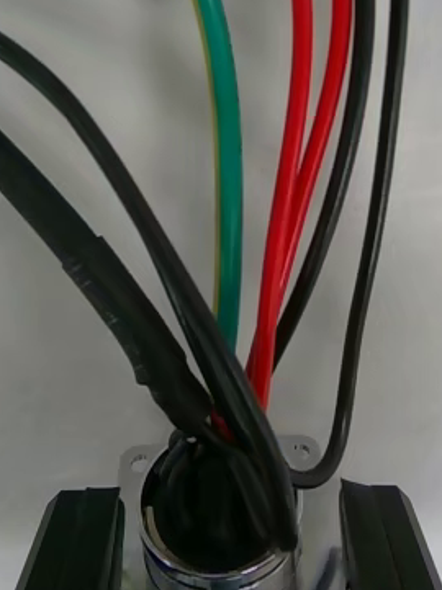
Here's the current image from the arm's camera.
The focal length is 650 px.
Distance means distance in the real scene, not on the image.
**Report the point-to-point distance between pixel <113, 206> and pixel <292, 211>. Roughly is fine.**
I get 0.03 m.

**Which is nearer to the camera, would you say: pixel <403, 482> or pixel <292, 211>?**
Pixel <292, 211>, by the look of it.

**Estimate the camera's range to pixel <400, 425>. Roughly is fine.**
Depth: 0.11 m.

